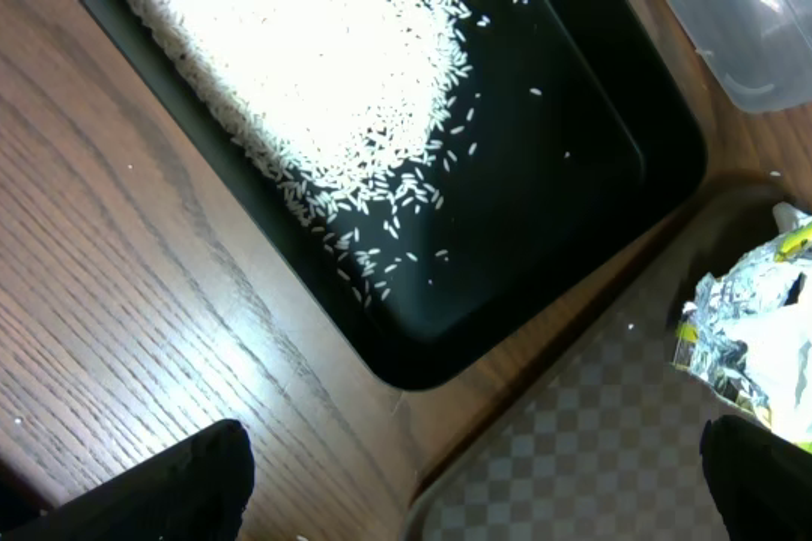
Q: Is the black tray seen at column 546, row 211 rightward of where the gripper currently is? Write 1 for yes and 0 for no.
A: 1
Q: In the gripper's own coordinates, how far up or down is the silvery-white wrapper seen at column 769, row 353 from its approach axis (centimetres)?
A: down by 7.7 cm
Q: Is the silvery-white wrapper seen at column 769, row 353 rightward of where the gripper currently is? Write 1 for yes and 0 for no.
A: 1
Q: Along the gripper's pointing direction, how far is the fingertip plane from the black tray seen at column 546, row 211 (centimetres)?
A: 17.0 cm
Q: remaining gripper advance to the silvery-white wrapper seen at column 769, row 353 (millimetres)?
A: 137 mm
